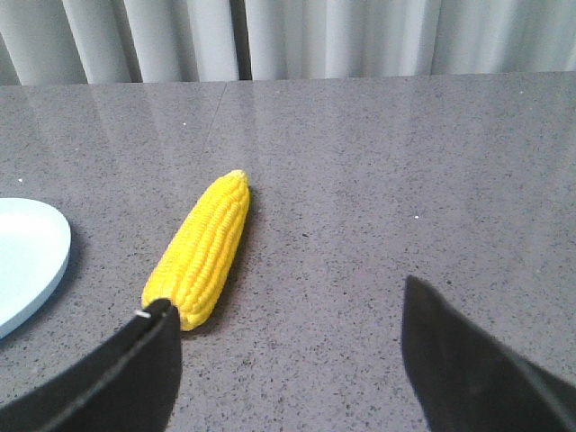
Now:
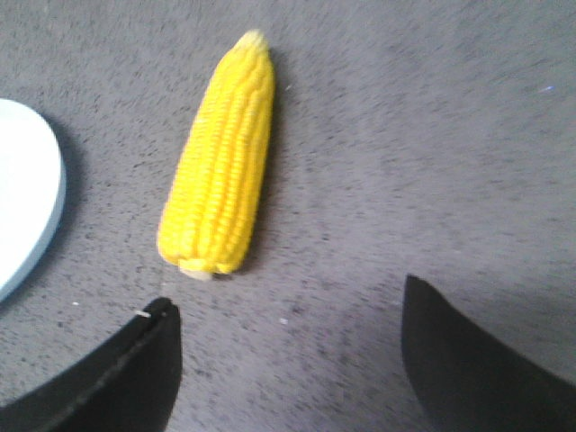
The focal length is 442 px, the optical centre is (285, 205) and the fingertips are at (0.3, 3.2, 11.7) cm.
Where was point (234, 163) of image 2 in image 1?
[213, 243]
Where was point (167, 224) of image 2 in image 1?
[153, 279]
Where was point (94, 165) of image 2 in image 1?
[94, 253]
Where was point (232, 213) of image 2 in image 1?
[207, 276]
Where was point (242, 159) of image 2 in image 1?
[220, 242]
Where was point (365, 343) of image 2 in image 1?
[301, 389]
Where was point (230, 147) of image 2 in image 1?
[213, 232]
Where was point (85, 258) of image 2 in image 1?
[69, 320]
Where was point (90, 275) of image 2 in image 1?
[71, 333]
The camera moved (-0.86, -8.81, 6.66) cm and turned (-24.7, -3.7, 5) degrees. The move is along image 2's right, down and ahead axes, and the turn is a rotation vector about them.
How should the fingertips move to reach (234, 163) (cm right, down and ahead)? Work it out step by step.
In image 1: (213, 243)
Lens distortion: small
With the camera's turn undone = (213, 243) rotated by (24.7, 3.7, -5) degrees = (234, 52)
Parallax in y = 52 − 163 = -111 px
Pixels from centre = 52 − 205 = -153 px
Depth = (focal length × move down − pixels from centre × move ahead) / parallax = (442 × (-8.81) − (-153) × 6.66) / (-111) = (-3894.02 − (-1018.98)) / (-111) = -2875.04 / (-111) = 25.9 cm
Right of the camera = (x − centre x) × depth / focal length = (234 − 285) × 25.9 / 442 = -3.0 cm
Down from the camera = (y − centre y) × depth / focal length = (163 − 205) × 25.9 / 442 = -2.5 cm
Offset = (right, down, depth) − fingertips = (-3.0, -2.5, 25.9) − (0.3, 3.2, 11.7) = (-3.3, -5.7, 14.2) cm
Between the fingers? no
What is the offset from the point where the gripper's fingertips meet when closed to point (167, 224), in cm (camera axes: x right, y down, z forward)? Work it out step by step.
In image 1: (153, 279)
Lens distortion: small
With the camera's turn undone = (153, 279) rotated by (24.7, 3.7, -5) degrees = (180, 96)
Parallax in y = 96 − 224 = -128 px
Pixels from centre = 96 − 205 = -109 px
Depth = (focal length × move down − pixels from centre × move ahead) / parallax = (442 × (-8.81) − (-109) × 6.66) / (-128) = (-3894.02 − (-725.94)) / (-128) = -3168.08 / (-128) = 24.8 cm
Right of the camera = (x − centre x) × depth / focal length = (167 − 285) × 24.8 / 442 = -6.6 cm
Down from the camera = (y − centre y) × depth / focal length = (224 − 205) × 24.8 / 442 = 1.1 cm
Offset = (right, down, depth) − fingertips = (-6.6, 1.1, 24.8) − (0.3, 3.2, 11.7) = (-6.9, -2.1, 13.1) cm
Between the fingers? no
